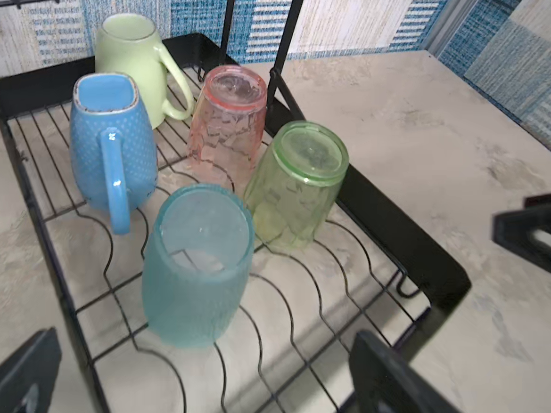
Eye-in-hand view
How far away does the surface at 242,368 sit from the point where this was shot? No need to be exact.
Approximately 0.27m.
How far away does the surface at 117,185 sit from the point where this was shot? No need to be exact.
Approximately 0.21m.
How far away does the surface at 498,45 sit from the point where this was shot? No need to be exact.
Approximately 0.65m.
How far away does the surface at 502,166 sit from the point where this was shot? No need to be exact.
Approximately 0.54m.
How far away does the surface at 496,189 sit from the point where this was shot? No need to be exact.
Approximately 0.50m.
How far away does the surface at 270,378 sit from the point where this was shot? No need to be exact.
Approximately 0.27m.
